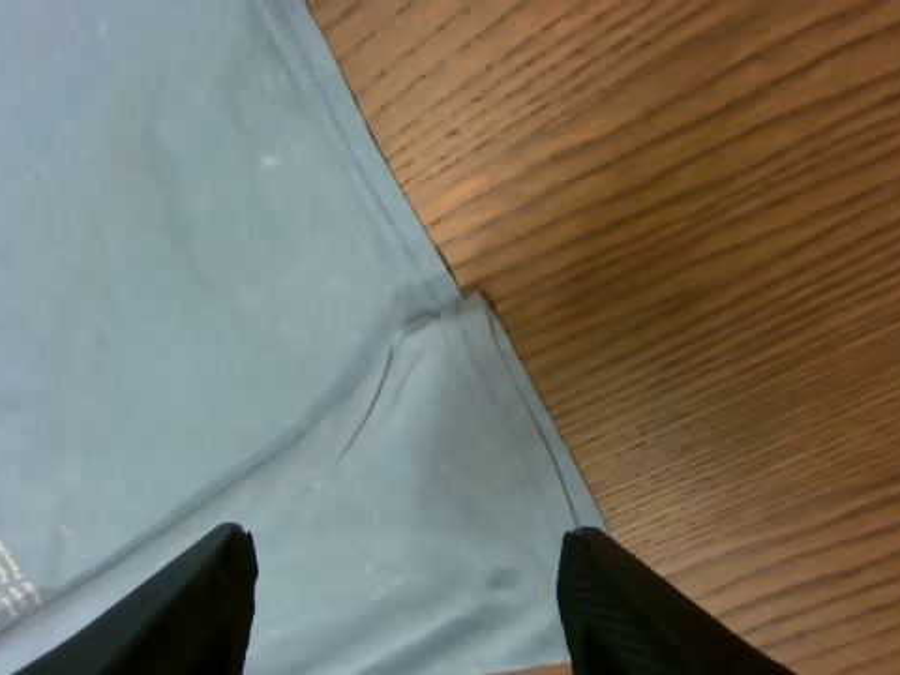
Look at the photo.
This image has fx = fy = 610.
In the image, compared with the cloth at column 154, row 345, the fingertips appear lower.
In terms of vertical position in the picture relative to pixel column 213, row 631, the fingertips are further up.
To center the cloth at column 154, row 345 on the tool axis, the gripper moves 10 cm left and 3 cm down.
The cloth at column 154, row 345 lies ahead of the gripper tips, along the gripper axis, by 15 cm.
